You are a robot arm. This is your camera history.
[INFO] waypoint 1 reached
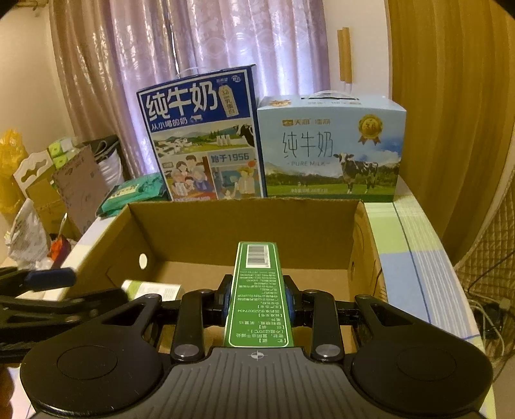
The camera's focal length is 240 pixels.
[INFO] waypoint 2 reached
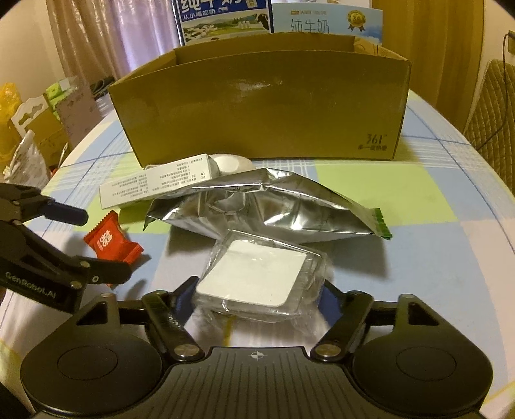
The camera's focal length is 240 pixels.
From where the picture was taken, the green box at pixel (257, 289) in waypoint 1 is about eleven centimetres away.
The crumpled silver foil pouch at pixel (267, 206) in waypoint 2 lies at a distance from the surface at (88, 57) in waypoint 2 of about one hundred ninety-eight centimetres.
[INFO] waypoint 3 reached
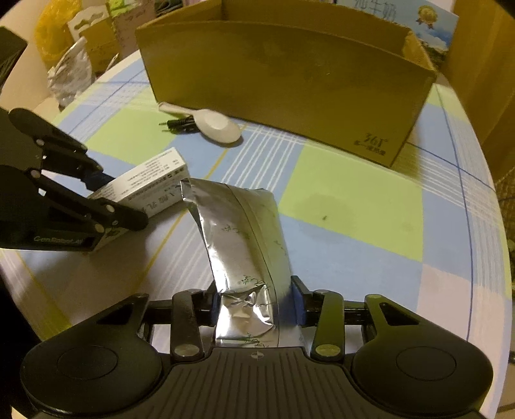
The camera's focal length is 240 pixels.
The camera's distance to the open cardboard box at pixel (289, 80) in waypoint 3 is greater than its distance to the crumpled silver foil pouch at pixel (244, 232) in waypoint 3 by nine centimetres.
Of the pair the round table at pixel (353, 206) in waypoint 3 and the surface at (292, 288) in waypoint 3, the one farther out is the round table at pixel (353, 206) in waypoint 3.
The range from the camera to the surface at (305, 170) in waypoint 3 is twenty-four centimetres.
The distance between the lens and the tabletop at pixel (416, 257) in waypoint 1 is thirty-four centimetres.
